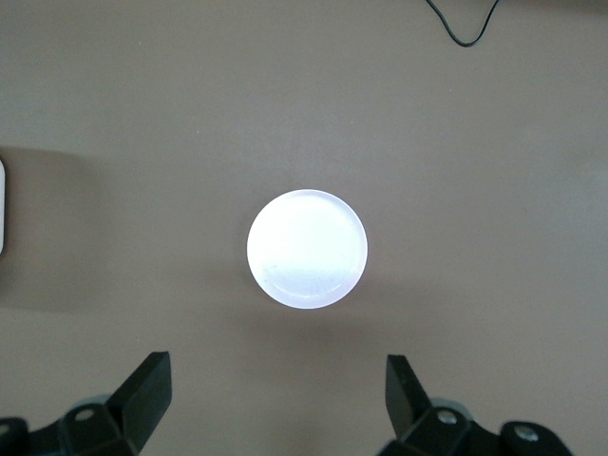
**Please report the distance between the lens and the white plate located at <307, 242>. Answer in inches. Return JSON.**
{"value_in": 22.6}

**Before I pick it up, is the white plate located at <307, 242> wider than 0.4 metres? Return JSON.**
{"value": false}

